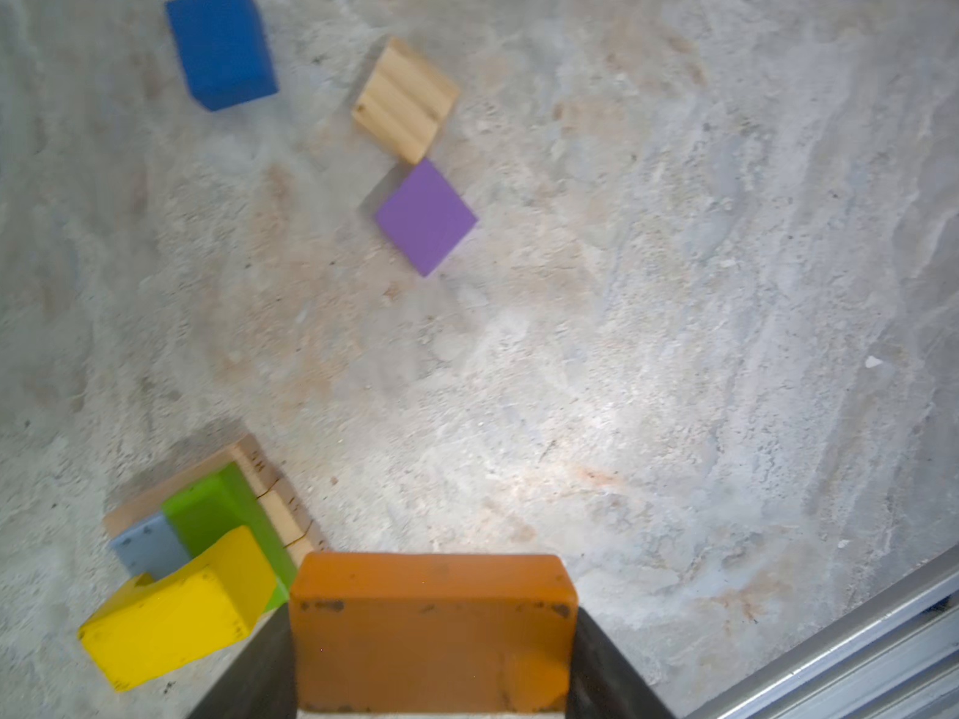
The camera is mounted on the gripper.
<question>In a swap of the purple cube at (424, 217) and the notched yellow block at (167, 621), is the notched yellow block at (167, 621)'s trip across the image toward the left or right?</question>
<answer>right</answer>
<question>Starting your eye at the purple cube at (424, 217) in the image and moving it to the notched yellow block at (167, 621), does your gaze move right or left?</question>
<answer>left</answer>
